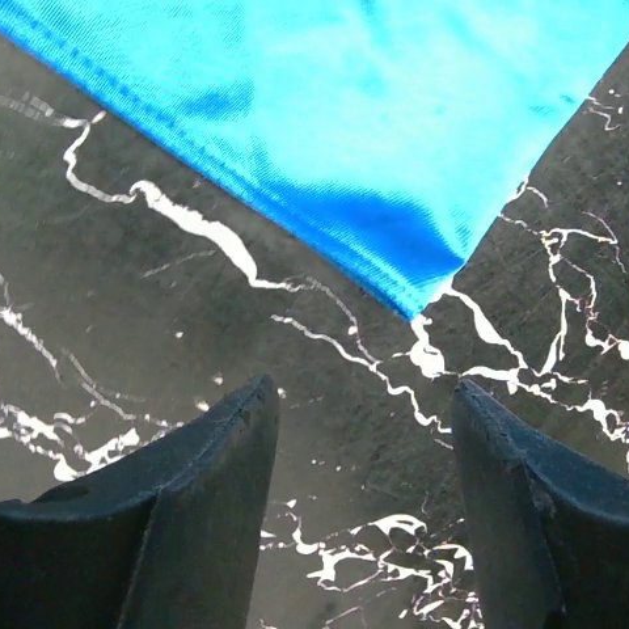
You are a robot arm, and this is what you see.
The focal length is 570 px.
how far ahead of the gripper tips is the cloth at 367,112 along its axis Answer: Around 0.089 m forward.
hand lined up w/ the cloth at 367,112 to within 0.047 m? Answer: yes
